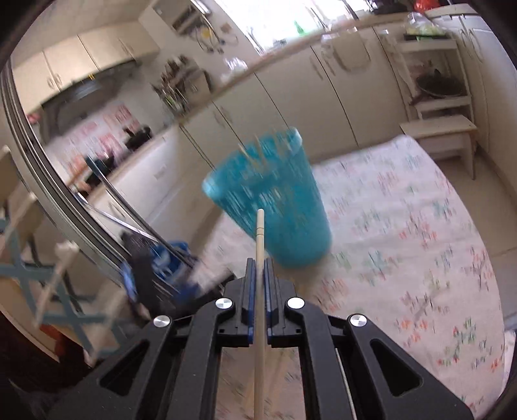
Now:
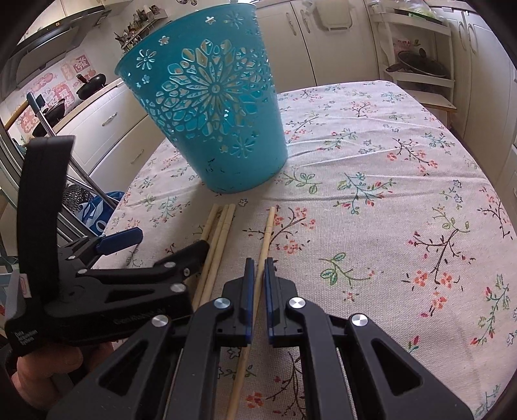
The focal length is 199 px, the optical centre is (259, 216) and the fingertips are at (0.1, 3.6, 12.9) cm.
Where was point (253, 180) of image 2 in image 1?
[307, 259]
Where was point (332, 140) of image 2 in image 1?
[361, 220]
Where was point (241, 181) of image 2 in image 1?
[299, 261]
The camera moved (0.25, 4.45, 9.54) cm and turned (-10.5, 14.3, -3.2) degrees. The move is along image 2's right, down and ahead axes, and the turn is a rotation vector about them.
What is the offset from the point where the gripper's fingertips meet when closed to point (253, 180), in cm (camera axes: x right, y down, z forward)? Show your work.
Same point in image 1: (307, 259)
Lens distortion: too large to triangulate
Depth by eye ≈ 18.2 cm
Right of the camera = (x − centre x) × depth ÷ focal length = (253 − 259) × 18.2 ÷ 199 = -0.5 cm
Down from the camera = (y − centre y) × depth ÷ focal length = (180 − 216) × 18.2 ÷ 199 = -3.3 cm
From the fingertips = (right, down, depth) − fingertips = (-0.5, -3.3, 18.2) − (0.1, 3.6, 12.9) = (-0.6, -6.9, 5.3) cm
Would closing now pinch that exact spot? no
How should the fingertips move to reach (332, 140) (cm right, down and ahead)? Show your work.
Same point in image 1: (361, 220)
Lens distortion: too large to triangulate
Depth by eye ≈ 19.5 cm
Right of the camera ≈ 7.9 cm
Down from the camera ≈ -8.2 cm
From the fingertips = (right, down, depth) − fingertips = (7.9, -8.2, 19.5) − (0.1, 3.6, 12.9) = (7.8, -11.8, 6.6) cm
Would closing now pinch that exact spot? no
